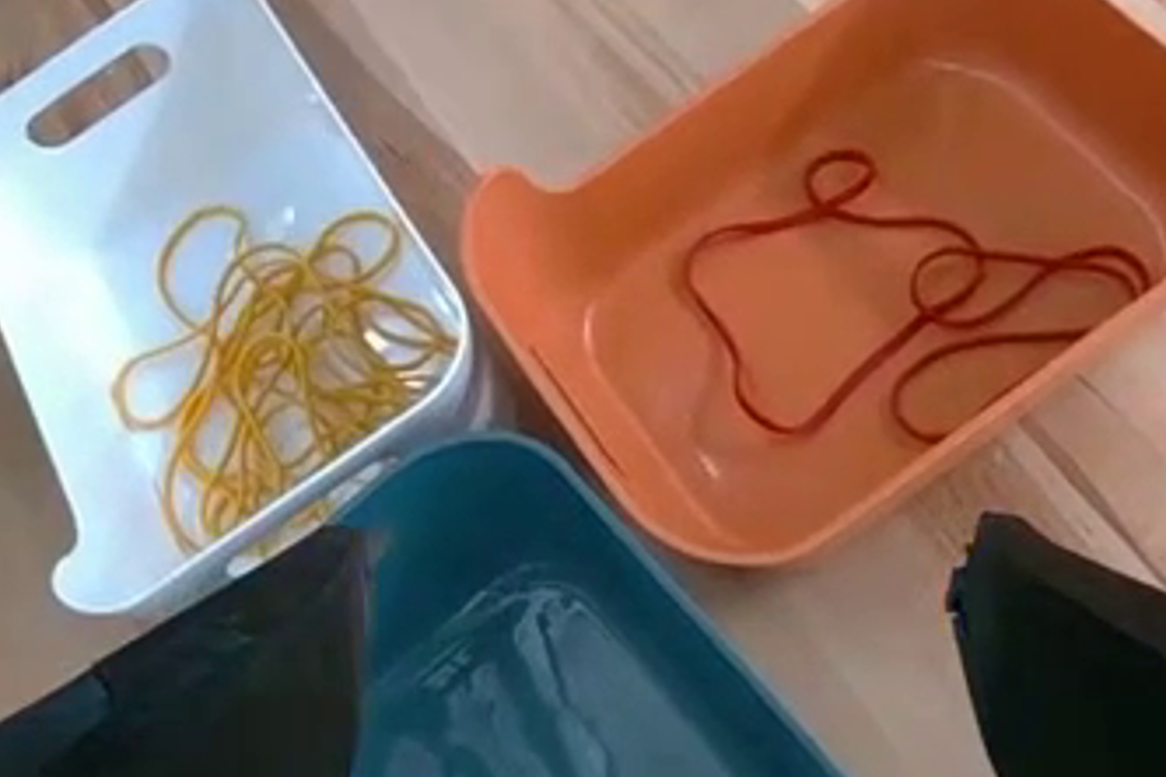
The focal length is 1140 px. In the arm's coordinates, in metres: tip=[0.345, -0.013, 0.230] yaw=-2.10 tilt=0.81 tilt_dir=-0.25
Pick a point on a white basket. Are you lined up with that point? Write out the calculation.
White basket: pixel (96, 204)
Going straight down, the gripper lands at: (819, 742)
Gap right in the image ≈ -0.258 m
Gap up in the image ≈ 0.206 m
Image right, in the arm's axes = (cos(yaw), sin(yaw)) = (cos(-2.10), sin(-2.10)) = (-0.505, -0.863)
Image up, in the arm's axes = (-sin(yaw), cos(yaw)) = (0.863, -0.505)
Move = gap right · image right + gap up · image up = -0.258 · (-0.505, -0.863) + 0.206 · (0.863, -0.505) = (0.308, 0.119) m
Target = tip + move = (0.345, -0.013) + (0.308, 0.119) = (0.653, 0.106) m
Distance to move = √(0.308² + 0.119²) = 0.330 m
Lined up (within 0.02 m)? 0.330 ≥ 0.02, so no
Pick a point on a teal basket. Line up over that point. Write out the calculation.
Teal basket: pixel (583, 764)
Going straight down, the gripper lands at: (819, 742)
Gap right in the image ≈ -0.073 m
Gap up in the image ≈ 0.002 m
Image right, in the arm's axes = (cos(yaw), sin(yaw)) = (cos(-2.10), sin(-2.10)) = (-0.505, -0.863)
Image up, in the arm's axes = (-sin(yaw), cos(yaw)) = (0.863, -0.505)
Move = gap right · image right + gap up · image up = -0.073 · (-0.505, -0.863) + 0.002 · (0.863, -0.505) = (0.039, 0.062) m
Target = tip + move = (0.345, -0.013) + (0.039, 0.062) = (0.384, 0.049) m
Distance to move = √(0.039² + 0.062²) = 0.073 m
Lined up already (within 0.02 m)? 0.073 ≥ 0.02, so no
